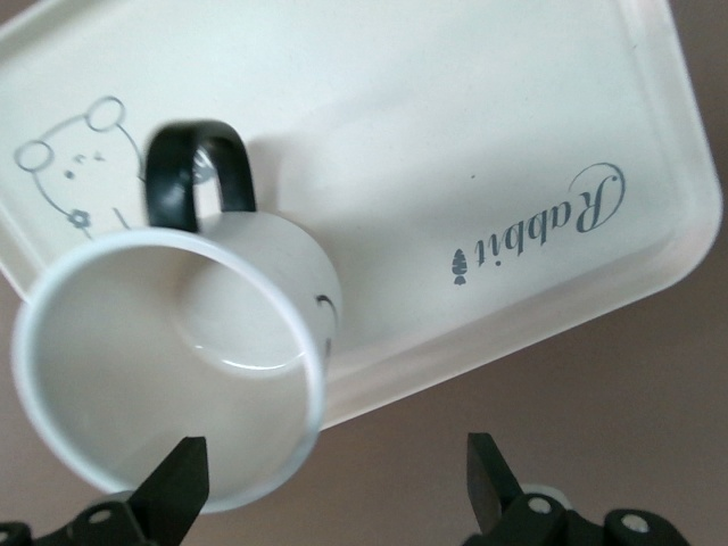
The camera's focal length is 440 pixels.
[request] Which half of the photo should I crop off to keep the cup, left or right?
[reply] Right.
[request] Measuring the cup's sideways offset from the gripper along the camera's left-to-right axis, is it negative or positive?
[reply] Negative.
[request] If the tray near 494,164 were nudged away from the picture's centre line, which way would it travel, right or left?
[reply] Right.
